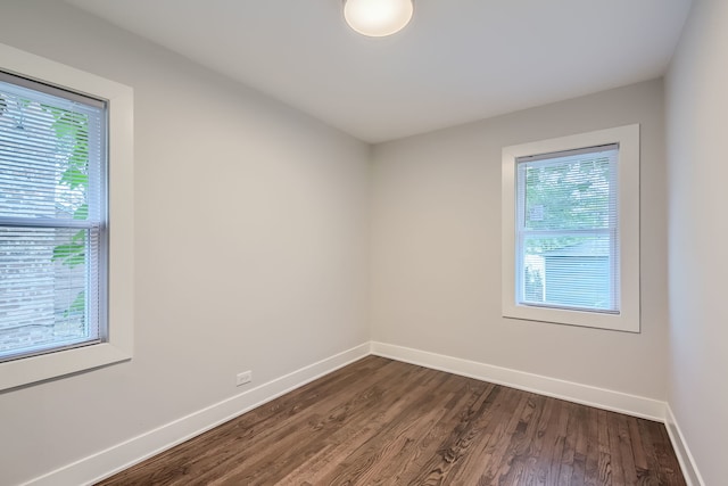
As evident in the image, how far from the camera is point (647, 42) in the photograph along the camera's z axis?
2.01 meters

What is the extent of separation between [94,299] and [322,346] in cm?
197

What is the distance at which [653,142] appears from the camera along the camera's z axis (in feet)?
8.05

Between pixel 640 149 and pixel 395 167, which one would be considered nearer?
pixel 640 149

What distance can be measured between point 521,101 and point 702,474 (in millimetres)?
2688

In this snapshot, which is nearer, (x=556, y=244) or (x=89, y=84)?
(x=89, y=84)

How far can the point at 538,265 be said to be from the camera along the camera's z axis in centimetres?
300

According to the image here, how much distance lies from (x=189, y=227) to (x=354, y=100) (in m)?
1.70

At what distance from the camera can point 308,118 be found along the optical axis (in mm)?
3143

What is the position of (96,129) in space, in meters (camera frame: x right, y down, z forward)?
(-1.51, -0.64, 1.84)

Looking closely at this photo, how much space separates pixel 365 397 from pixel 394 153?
2.63m

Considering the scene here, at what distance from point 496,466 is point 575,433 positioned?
76cm

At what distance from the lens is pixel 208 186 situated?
2.32 metres

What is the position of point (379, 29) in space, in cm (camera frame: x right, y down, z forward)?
(8, -112, 170)

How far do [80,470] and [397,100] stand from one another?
10.5 feet

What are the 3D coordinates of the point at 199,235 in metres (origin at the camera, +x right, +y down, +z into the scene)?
(-1.15, -0.06, 2.28)

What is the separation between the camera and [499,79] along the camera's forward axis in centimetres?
246

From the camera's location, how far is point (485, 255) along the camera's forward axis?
10.5 ft

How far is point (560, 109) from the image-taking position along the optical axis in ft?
9.28

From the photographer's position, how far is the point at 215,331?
237 centimetres

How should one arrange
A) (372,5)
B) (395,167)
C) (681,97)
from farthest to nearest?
1. (395,167)
2. (681,97)
3. (372,5)

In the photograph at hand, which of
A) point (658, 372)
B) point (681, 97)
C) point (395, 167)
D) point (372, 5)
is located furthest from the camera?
point (395, 167)

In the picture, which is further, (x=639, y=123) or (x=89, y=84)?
(x=639, y=123)
